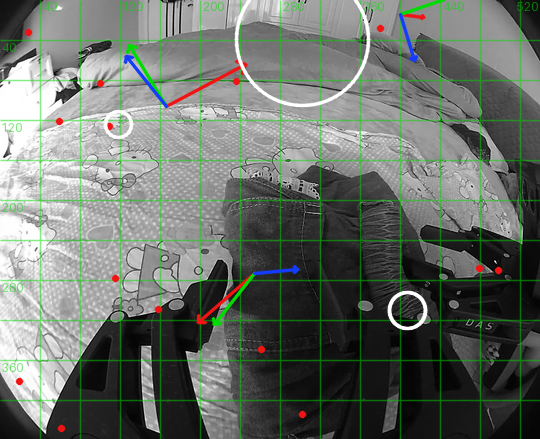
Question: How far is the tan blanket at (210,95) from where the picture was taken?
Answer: About 37.2 cm.

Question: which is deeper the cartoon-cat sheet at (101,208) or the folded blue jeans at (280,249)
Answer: The cartoon-cat sheet.

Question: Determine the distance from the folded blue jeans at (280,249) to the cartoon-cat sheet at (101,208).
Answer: About 19.9 cm.

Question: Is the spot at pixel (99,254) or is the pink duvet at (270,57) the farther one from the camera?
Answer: The pink duvet at (270,57).

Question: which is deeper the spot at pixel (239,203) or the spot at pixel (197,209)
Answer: The spot at pixel (197,209).

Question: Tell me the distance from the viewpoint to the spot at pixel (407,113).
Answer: About 58.2 cm.

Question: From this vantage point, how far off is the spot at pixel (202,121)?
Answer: About 29.8 cm.

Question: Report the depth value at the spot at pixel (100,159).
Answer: About 21.5 cm.

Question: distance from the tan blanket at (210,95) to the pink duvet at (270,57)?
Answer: About 22.8 cm.

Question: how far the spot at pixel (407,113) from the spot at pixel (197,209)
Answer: About 79.7 cm.

